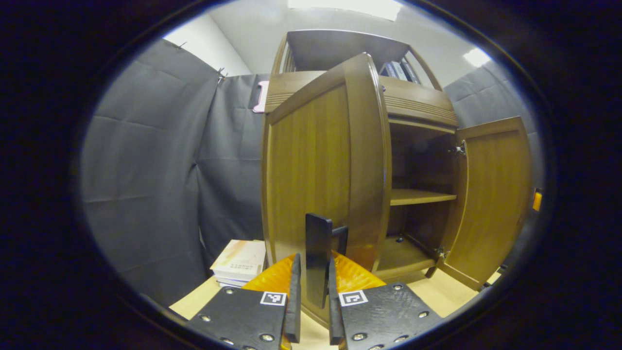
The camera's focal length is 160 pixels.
What's the range from the camera to the spot at pixel column 423, row 127?
A: 4.1 centimetres
B: 34.3 centimetres
C: 17.0 centimetres
D: 8.4 centimetres
B: 34.3 centimetres
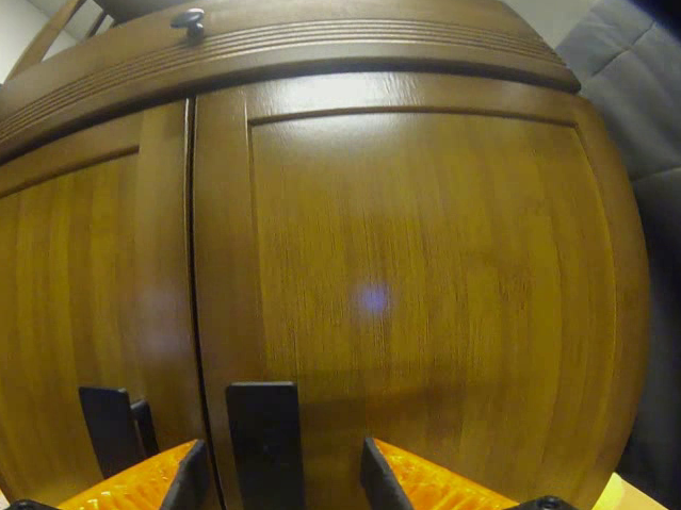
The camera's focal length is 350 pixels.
What's the range from the camera to the spot at pixel column 498, row 265?
A: 16.0 centimetres
B: 8.5 centimetres
A: 16.0 centimetres
